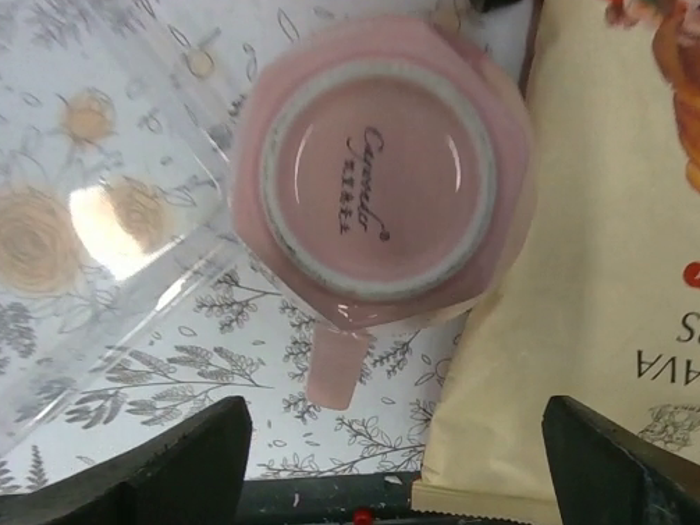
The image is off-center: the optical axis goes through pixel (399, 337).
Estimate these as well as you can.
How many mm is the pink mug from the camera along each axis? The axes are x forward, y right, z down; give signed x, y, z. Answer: (119, -3, -27)
